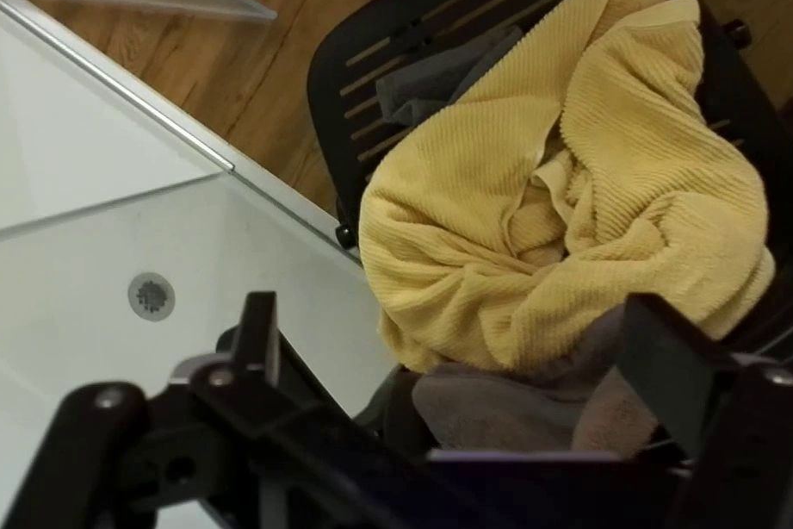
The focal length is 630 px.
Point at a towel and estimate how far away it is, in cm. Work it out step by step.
Position in the image: (561, 198)
Edge pixels: (362, 258), (713, 132)
Span in pixels = sqrt((713 - 362)^2 + (258 - 132)^2) = 373 px
Actual span: about 38.8 cm
Distance from the camera = focal length * actual span / span in pixels = 630 * 38.8 / 373 = 65.5 cm
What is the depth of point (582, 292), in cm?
54.8
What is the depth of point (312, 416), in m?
0.096
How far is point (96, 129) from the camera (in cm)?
131.5
